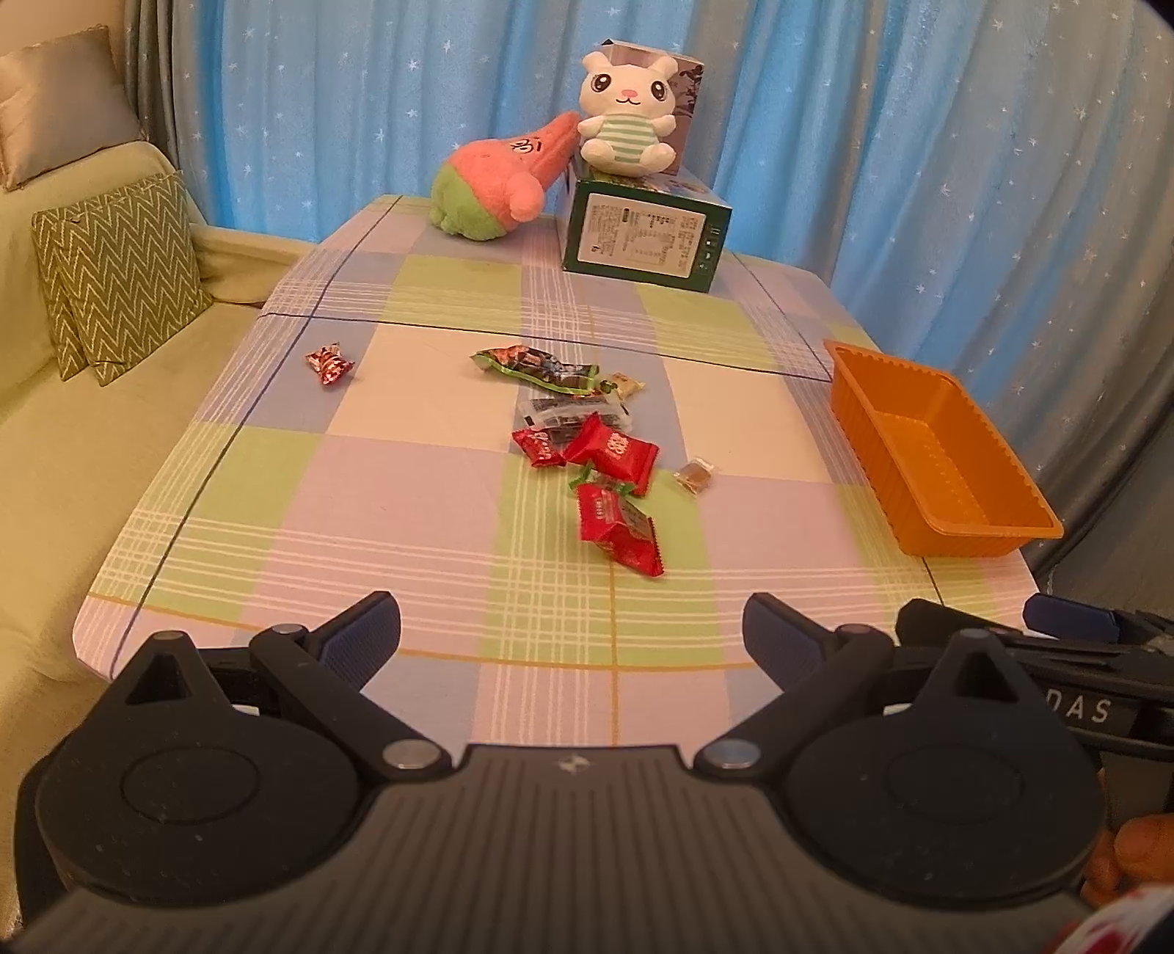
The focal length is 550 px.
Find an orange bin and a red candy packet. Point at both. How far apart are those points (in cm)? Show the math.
Orange bin: pixel (955, 492), depth ≈ 48.7 cm
Red candy packet: pixel (617, 455), depth ≈ 40.2 cm
Difference in the image plane ≈ 38.3 cm
Depth difference = 48.7 - 40.2 = 8.5 cm
Total distance = √(difference in the image plane² + depth difference²) = √(38.3² + 8.5²) = 39.2 cm
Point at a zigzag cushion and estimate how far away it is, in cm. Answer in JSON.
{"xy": [128, 269], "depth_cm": 80.5}
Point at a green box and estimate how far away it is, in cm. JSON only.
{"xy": [658, 230], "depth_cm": 63.8}
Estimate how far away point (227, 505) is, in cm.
32.7
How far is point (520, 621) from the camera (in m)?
0.315
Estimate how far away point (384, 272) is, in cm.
59.2
